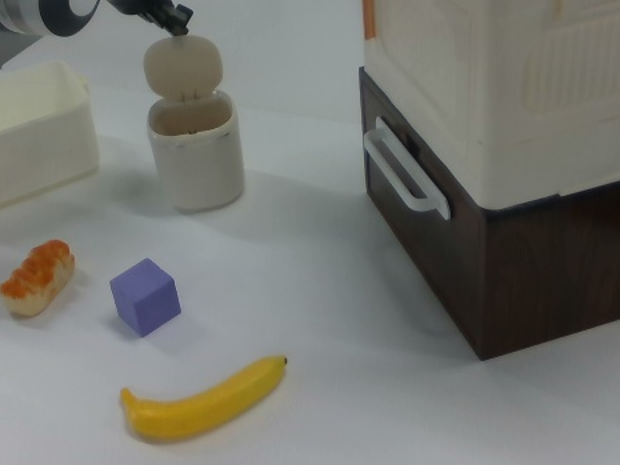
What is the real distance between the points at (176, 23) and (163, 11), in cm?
2.4
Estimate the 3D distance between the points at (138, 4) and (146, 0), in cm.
1.1
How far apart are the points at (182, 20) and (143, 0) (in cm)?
6.2
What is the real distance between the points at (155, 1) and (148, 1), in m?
0.01
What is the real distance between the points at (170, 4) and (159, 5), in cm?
1.8
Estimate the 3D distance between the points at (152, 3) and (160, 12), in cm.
2.6
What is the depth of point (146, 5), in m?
1.04
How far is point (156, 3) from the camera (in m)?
1.05
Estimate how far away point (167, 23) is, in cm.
111.3
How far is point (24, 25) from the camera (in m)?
0.89
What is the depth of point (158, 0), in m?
1.04
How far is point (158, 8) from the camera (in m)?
1.05
